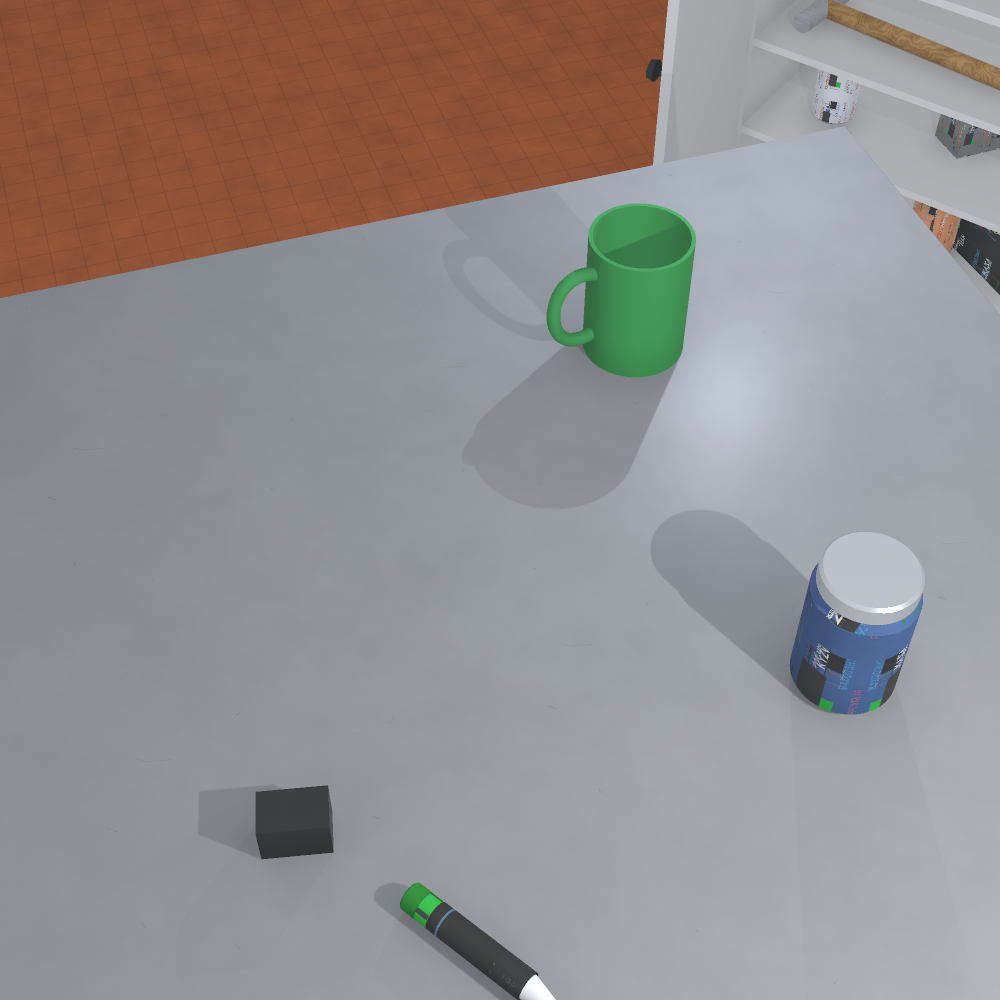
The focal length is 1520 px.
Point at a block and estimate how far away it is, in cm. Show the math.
Position in the image: (294, 822)
Edges: (255, 825), (332, 818)
Apparent size = √((332 − 255)² + (825 − 818)²) = 77 px
True size ≈ 4.3 cm
Depth = focal length × true size ÷ apparent size = 1520 × 4.3 ÷ 77 = 84.9 cm
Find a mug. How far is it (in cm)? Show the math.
Position in the image: (630, 299)
Edges: (609, 372), (630, 204)
Apparent size = √((630 − 609)² + (372 − 204)²) = 169 px
True size ≈ 12.2 cm
Depth = focal length × true size ÷ apparent size = 1520 × 12.2 ÷ 169 = 109.7 cm
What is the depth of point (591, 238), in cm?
107.1
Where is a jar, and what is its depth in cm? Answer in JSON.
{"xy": [857, 622], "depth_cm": 86.1}
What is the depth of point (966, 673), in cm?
94.7
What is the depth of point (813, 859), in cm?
86.2
